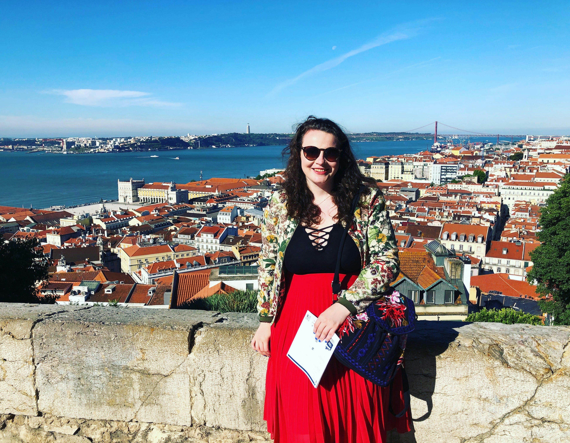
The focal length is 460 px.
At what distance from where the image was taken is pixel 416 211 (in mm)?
37906

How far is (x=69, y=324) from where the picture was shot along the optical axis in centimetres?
155

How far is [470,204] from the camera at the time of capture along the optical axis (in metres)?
38.7

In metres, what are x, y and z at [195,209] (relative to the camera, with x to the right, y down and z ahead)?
(-10.01, -1.35, 51.91)

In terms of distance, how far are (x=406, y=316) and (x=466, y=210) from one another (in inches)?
1446

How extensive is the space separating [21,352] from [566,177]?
12.9m

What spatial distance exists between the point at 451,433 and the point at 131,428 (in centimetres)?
101

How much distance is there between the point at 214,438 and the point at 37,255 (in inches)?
276

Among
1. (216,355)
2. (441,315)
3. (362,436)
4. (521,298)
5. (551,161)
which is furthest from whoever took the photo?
(551,161)

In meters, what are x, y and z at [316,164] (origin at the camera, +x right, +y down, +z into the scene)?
(0.09, -0.16, 1.29)

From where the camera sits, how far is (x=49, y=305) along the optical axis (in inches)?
69.8

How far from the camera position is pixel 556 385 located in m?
1.30

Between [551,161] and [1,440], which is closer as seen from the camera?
[1,440]

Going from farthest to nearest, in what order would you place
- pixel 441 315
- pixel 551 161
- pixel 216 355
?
pixel 551 161 → pixel 441 315 → pixel 216 355

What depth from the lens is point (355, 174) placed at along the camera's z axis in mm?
1311

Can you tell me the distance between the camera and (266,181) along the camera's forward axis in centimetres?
6831

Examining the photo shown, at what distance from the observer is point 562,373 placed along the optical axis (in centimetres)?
130

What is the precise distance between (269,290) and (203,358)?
0.34m

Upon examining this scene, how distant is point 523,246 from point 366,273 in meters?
27.6

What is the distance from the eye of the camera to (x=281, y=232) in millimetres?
1311

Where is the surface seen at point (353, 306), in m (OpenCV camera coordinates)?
(0.17, 0.21, 1.17)

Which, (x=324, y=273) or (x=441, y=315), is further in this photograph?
(x=441, y=315)

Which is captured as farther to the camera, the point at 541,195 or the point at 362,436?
the point at 541,195
